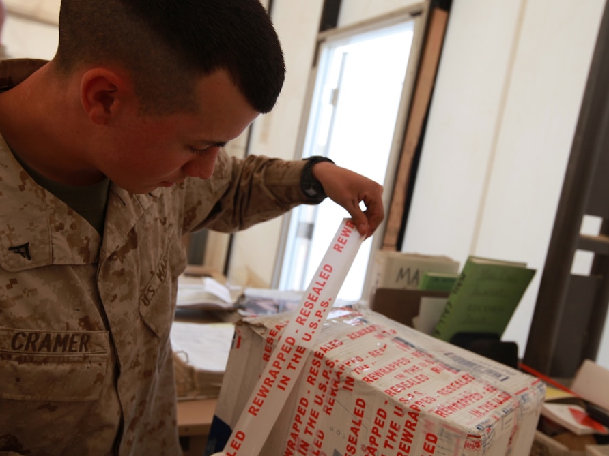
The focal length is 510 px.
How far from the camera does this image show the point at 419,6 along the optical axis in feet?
7.00

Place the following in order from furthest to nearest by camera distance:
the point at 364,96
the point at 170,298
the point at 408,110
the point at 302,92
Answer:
the point at 302,92 → the point at 364,96 → the point at 408,110 → the point at 170,298

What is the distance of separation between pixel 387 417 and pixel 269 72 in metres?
0.45

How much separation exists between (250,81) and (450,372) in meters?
0.48

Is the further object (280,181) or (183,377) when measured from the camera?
(183,377)

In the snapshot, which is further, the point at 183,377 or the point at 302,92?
the point at 302,92

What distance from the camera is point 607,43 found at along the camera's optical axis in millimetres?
1142

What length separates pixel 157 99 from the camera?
0.63 meters

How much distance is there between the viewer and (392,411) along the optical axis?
0.60 metres

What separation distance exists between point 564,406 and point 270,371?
0.66 meters

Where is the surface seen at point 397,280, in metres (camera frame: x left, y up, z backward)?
(-0.25, -0.14, -1.33)

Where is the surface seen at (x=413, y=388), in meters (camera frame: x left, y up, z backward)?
(-0.14, -0.20, -0.63)

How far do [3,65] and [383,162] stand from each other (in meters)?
1.95

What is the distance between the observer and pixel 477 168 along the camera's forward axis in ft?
5.97

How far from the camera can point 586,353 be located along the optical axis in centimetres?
131

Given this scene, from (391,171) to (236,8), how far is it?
1.62 meters

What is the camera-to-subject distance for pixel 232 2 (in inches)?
24.0

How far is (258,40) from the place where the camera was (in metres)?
0.63

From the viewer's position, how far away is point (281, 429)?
2.33 ft

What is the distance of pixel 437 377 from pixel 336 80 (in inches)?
103

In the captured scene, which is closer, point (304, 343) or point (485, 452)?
point (485, 452)

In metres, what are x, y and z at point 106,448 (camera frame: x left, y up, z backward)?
(0.30, -0.33, -0.78)

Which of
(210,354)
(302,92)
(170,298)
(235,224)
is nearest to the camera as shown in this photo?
(170,298)
